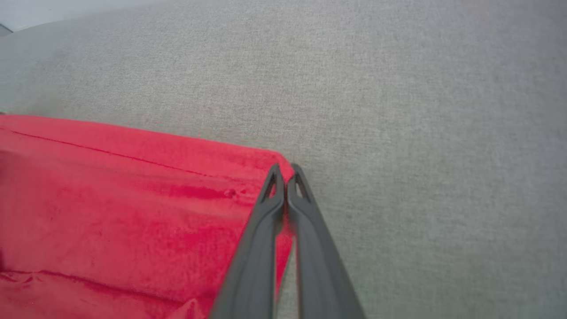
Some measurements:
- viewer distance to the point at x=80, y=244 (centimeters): 18.1
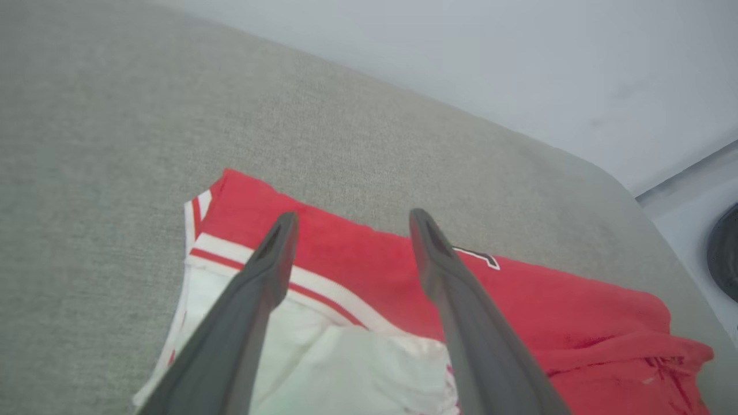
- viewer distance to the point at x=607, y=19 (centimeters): 50.8
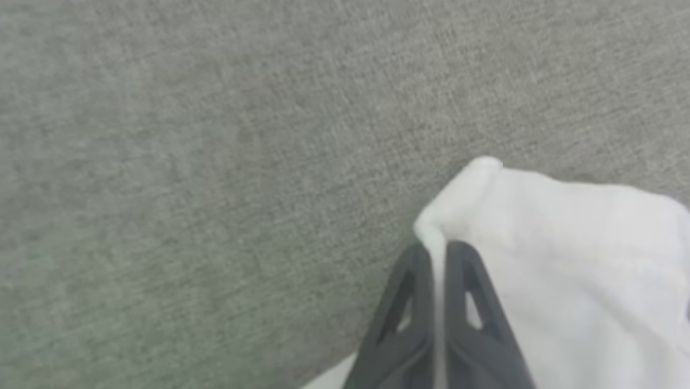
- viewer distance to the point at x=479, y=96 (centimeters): 12.5
